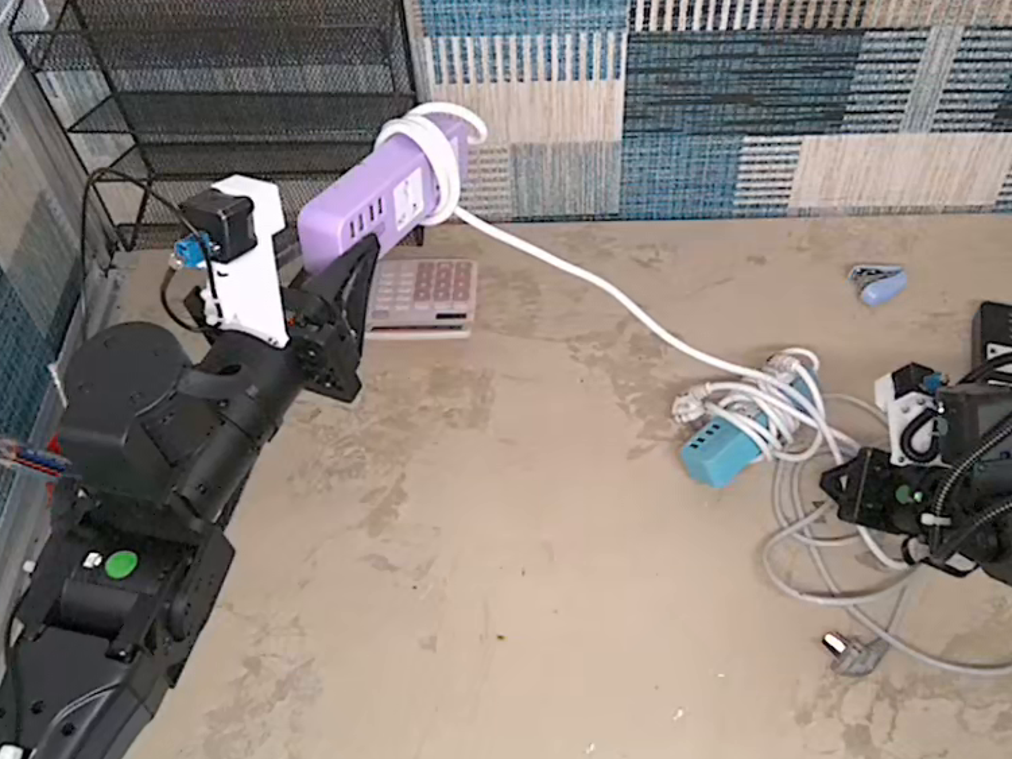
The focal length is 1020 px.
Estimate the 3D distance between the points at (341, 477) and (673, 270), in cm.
45.1
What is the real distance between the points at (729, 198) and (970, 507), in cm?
57.9
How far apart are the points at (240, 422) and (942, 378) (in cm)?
59.9
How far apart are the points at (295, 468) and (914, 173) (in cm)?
79.1
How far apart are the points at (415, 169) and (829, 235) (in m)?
0.690
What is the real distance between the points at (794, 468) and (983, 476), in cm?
26.5
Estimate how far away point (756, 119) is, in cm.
116.3
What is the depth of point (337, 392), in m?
0.614
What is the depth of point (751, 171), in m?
1.218
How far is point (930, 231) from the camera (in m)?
1.229
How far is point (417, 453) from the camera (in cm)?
103.8
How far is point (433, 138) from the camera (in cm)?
69.7
